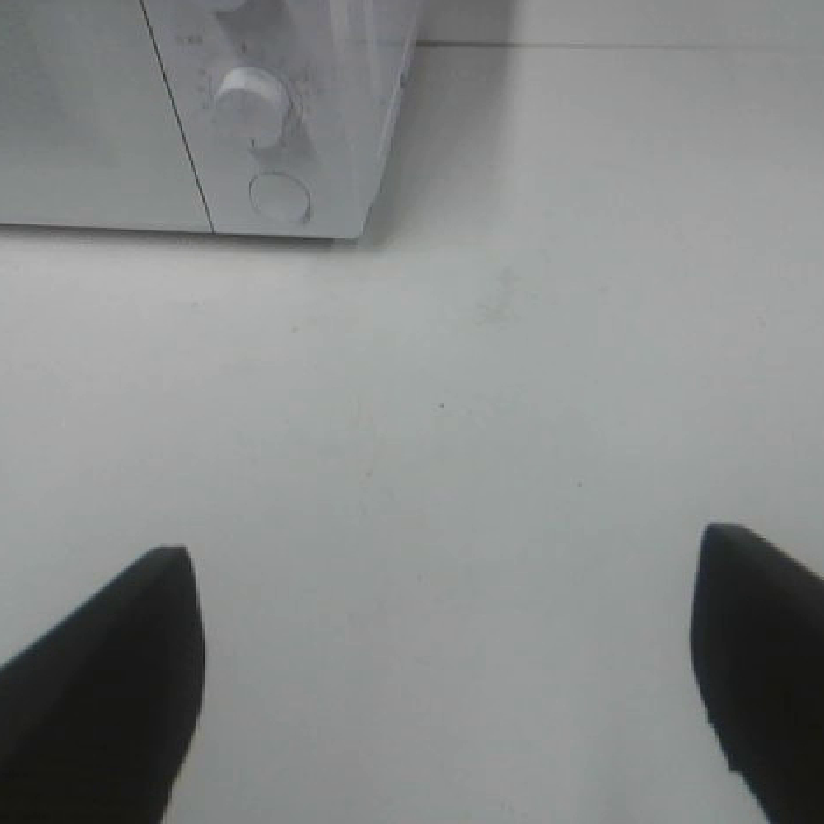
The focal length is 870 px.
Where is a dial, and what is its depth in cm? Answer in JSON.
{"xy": [251, 97], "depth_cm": 43.8}
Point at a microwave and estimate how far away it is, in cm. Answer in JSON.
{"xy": [158, 106], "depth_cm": 47.0}
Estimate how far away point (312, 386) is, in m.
0.471
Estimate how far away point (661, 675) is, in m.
0.370
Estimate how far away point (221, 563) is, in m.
0.403
